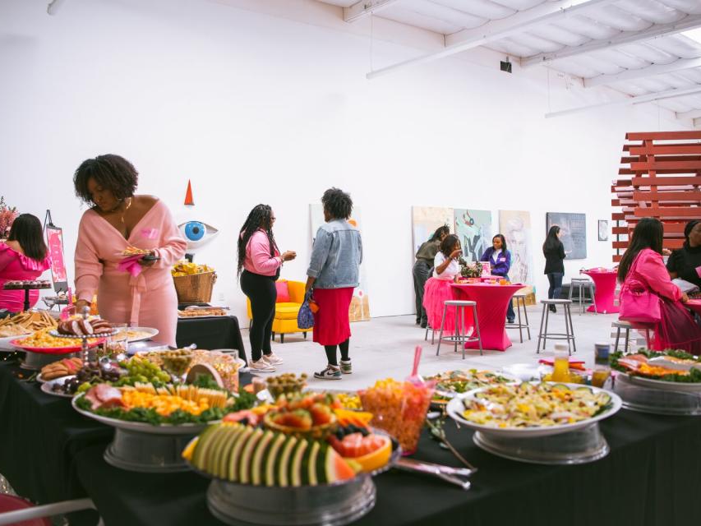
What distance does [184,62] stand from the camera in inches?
306

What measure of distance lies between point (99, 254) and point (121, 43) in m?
5.63

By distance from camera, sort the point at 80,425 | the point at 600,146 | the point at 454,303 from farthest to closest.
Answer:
the point at 600,146 → the point at 454,303 → the point at 80,425

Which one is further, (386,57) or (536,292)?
(536,292)

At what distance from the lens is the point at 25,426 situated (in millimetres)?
1877

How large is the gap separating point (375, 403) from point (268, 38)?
8154 millimetres

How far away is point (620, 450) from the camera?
4.57 ft

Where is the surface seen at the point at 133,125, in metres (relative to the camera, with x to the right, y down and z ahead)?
(-2.70, -1.71, 7.37)

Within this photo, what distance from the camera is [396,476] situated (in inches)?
47.0

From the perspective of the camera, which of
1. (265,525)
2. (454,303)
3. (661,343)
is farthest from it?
(454,303)

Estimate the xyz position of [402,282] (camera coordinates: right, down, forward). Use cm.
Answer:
(90, 33, 1027)

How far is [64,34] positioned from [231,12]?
2.27 metres

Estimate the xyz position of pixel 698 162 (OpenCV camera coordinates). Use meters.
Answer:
(3.40, -0.98, 5.80)

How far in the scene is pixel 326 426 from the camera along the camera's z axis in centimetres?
104

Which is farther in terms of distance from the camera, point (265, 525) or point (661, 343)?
point (661, 343)

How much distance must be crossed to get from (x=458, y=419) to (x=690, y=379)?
0.84 metres

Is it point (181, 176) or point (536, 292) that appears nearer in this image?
point (181, 176)

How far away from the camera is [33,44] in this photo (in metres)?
6.71

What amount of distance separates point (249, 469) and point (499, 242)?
8.40m

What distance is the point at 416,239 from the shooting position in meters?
10.4

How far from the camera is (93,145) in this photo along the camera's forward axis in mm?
7083

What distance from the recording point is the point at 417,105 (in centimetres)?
1043

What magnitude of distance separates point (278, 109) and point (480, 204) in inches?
186
